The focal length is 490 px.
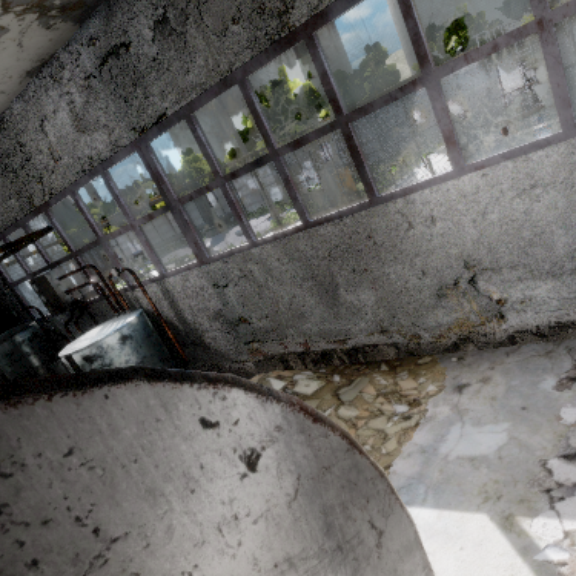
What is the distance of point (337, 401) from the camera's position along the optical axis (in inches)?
286

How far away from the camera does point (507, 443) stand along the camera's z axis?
522 centimetres

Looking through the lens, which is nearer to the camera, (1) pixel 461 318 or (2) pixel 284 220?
(1) pixel 461 318

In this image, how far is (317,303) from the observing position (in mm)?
8702

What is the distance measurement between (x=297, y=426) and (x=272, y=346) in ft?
26.3

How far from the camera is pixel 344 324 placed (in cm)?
858

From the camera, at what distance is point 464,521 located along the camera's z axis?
452cm

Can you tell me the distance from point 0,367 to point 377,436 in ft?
39.9

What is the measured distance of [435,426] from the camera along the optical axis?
20.0 ft

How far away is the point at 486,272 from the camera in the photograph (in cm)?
673

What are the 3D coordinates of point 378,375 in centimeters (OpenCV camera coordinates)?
(148, 144, 773)

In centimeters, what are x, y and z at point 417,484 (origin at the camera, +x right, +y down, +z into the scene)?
(148, 225, 529)

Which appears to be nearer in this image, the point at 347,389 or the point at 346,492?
the point at 346,492

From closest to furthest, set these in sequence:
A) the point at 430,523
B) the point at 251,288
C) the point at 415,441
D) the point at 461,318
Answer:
the point at 430,523 → the point at 415,441 → the point at 461,318 → the point at 251,288

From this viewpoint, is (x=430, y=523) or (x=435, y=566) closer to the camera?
(x=435, y=566)

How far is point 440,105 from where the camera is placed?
20.3 ft

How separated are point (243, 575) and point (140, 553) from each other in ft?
1.35

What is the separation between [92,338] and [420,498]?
806 centimetres

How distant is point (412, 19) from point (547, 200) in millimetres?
2655

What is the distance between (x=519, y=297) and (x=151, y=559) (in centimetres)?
641

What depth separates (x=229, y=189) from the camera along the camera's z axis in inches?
344

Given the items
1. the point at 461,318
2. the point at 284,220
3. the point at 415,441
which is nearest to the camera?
the point at 415,441

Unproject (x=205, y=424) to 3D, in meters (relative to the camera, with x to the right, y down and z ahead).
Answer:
(-0.27, 0.45, 1.59)
